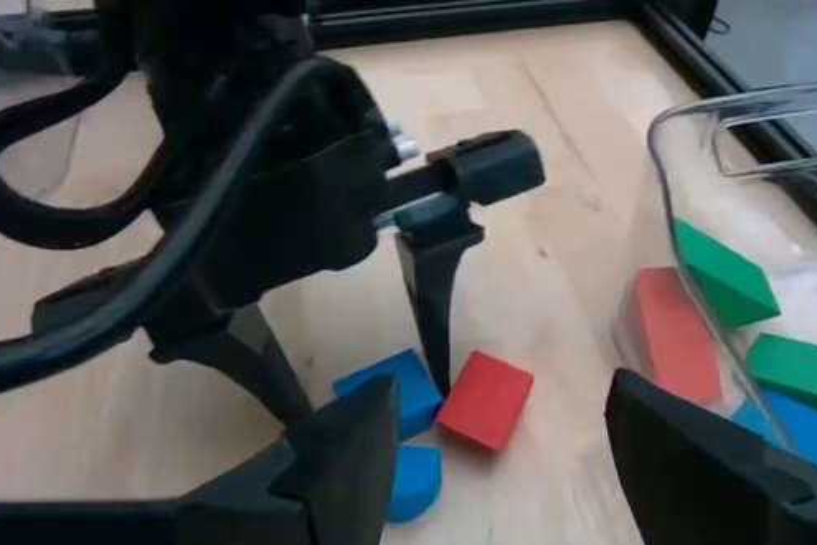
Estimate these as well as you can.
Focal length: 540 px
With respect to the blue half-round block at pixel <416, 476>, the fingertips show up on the right side of the frame.
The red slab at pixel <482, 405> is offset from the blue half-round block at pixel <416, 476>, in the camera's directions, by 2.5 centimeters right, 2.1 centimeters up and 2.6 centimeters forward.
